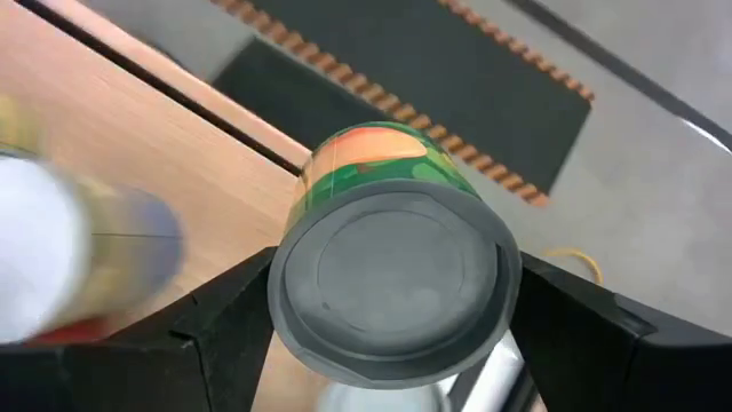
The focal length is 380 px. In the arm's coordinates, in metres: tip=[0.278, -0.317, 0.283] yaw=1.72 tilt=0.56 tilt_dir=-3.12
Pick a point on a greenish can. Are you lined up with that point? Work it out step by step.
Greenish can: at (395, 269)
Going straight down, the gripper lands at: (401, 270)
Offset right in the picture ≈ -0.004 m
Offset up in the picture ≈ 0.001 m
Picture right, in the arm's axes = (cos(yaw), sin(yaw)) = (cos(1.72), sin(1.72)) = (-0.149, 0.989)
Picture up, in the arm's axes = (-sin(yaw), cos(yaw)) = (-0.989, -0.149)
Move = offset right × picture right + offset up × picture up = -0.004 × (-0.149, 0.989) + 0.001 × (-0.989, -0.149) = (0.000, -0.004) m
Goal = tip + move = (0.278, -0.317) + (0.000, -0.004) = (0.278, -0.321) m
Length of the move = √(0.000² + (-0.004)²) = 0.004 m
Lined up (within 0.02 m)? 0.004 < 0.02, so yes
